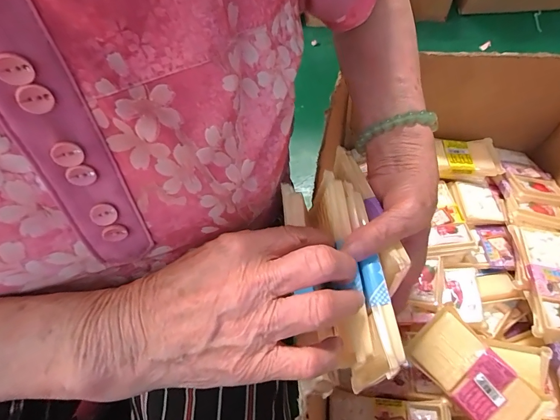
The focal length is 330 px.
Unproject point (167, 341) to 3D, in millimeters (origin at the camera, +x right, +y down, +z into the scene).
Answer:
(-55, 66, 170)

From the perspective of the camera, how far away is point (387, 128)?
27.5 centimetres

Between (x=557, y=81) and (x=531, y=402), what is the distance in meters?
0.412

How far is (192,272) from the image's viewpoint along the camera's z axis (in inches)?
6.97

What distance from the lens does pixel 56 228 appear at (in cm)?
19.1

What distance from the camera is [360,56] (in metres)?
0.285

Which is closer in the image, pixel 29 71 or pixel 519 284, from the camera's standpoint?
pixel 29 71

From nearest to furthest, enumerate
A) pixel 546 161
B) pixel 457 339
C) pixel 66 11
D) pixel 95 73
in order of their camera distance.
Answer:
1. pixel 66 11
2. pixel 95 73
3. pixel 457 339
4. pixel 546 161

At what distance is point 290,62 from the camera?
0.728 feet

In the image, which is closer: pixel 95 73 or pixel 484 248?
pixel 95 73

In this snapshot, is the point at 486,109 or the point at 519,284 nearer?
the point at 519,284

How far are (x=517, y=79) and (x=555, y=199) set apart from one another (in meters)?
0.183

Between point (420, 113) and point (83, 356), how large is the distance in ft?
0.910

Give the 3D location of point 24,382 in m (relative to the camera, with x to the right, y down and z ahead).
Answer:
(-0.123, 0.084, 0.173)

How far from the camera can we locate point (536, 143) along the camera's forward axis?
1.570ft

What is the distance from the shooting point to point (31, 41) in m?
0.146

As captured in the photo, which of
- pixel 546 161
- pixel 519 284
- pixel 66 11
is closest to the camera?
pixel 66 11

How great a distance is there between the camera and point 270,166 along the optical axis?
232 mm

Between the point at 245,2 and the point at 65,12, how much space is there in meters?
0.085

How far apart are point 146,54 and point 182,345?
14.6 centimetres

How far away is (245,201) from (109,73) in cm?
10.1

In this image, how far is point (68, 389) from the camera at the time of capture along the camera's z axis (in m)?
0.169

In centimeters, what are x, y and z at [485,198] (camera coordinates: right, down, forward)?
(30.7, -1.7, 46.5)
